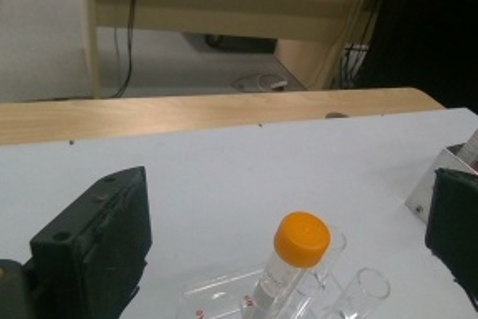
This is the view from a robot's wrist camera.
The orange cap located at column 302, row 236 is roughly 1.9 cm across.
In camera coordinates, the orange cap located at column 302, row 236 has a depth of 13.9 cm.
